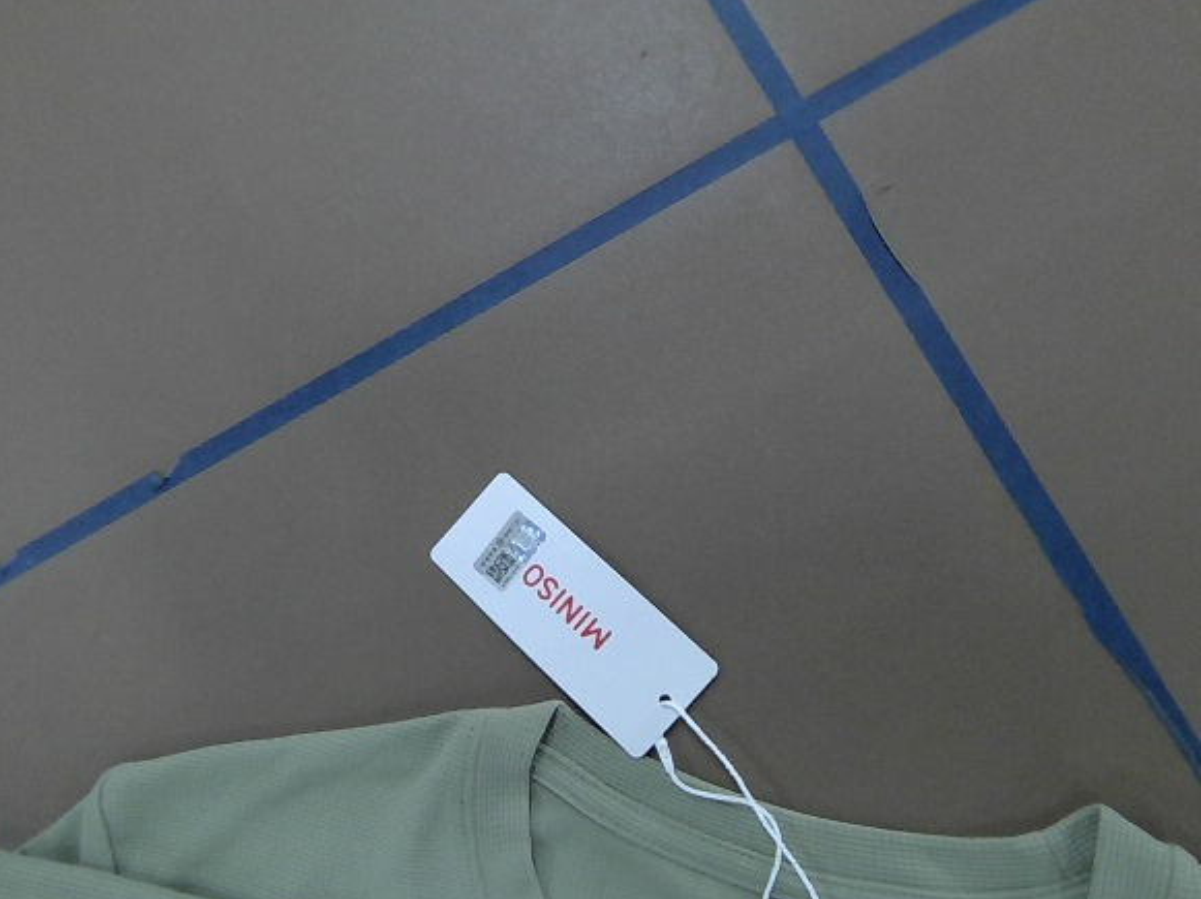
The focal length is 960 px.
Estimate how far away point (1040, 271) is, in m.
0.299
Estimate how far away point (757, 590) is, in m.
0.304
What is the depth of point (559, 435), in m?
0.328
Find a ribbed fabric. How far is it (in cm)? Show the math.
Location: (468, 846)
Edges: (29, 843), (1158, 843)
Span in the image = 1158 - 29 = 1129 px
Actual span ≈ 37.5 cm
Depth = focal length * actual span / span in the image = 960 * 37.5 / 1129 = 31.9 cm
